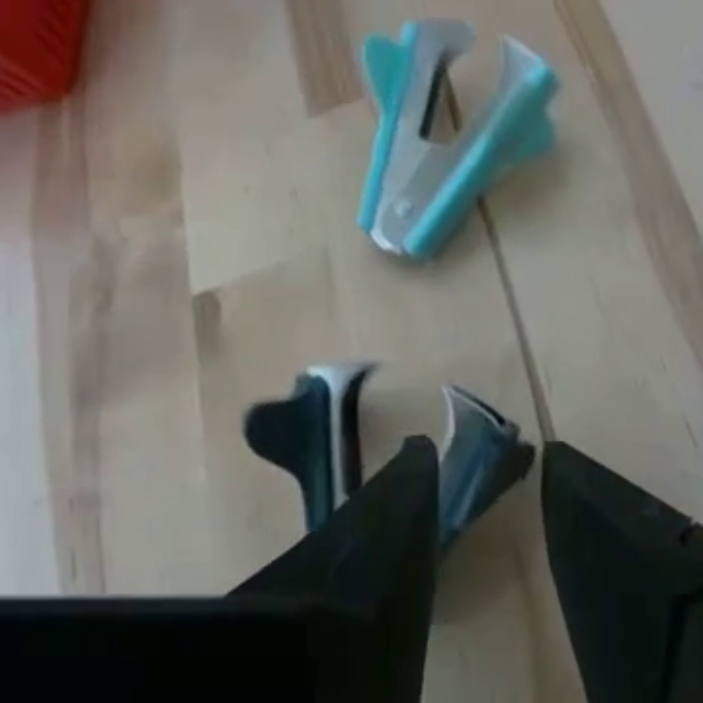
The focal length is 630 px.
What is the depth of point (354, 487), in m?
0.130
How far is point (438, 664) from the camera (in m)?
0.131
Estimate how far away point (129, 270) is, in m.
0.189
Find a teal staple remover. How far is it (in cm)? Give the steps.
Position in the image: (430, 178)
Edges: (376, 138), (550, 144)
Size in the image = sqrt((550 - 376)^2 + (144 - 138)^2) = 174 px
True size: about 4.2 cm
Depth = focal length * true size / size in the image = 630 * 4.2 / 174 = 15.2 cm
